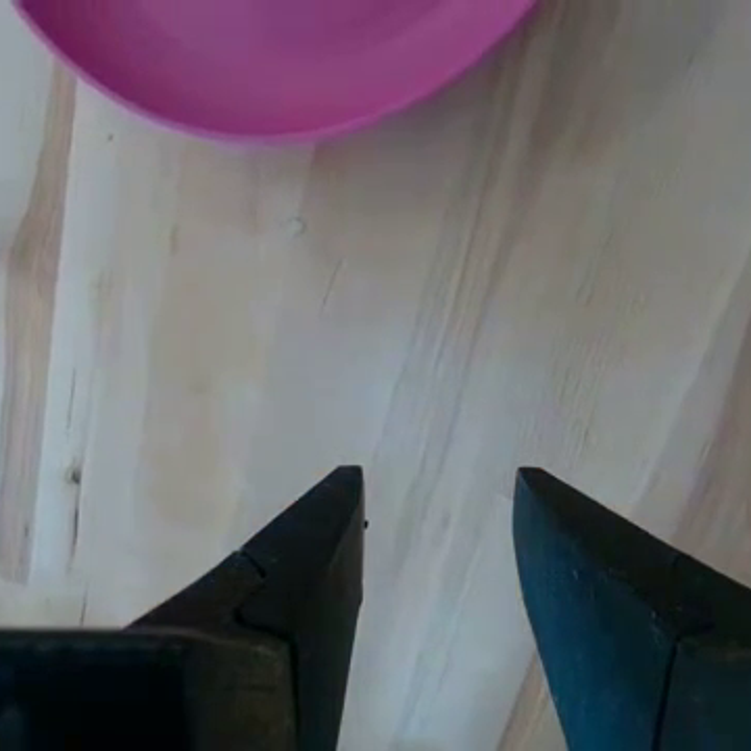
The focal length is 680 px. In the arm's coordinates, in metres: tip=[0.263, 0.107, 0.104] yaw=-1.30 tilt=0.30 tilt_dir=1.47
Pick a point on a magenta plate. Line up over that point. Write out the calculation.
Magenta plate: at (278, 51)
Spot straight below the gripper: (519, 356)
Error right in the picture ≈ -0.073 m
Error up in the picture ≈ 0.093 m
Picture right, in the arm's axes = (cos(yaw), sin(yaw)) = (cos(-1.30), sin(-1.30)) = (0.267, -0.964)
Picture up, in the arm's axes = (-sin(yaw), cos(yaw)) = (0.964, 0.267)
Move = error right × picture right + error up × picture up = -0.073 × (0.267, -0.964) + 0.093 × (0.964, 0.267) = (0.070, 0.095) m
New position = tip + move = (0.263, 0.107) + (0.070, 0.095) = (0.333, 0.202) m
Length of the move = √(0.070² + 0.095²) = 0.118 m
Lined up already (within 0.02 m)? 0.118 ≥ 0.02, so no
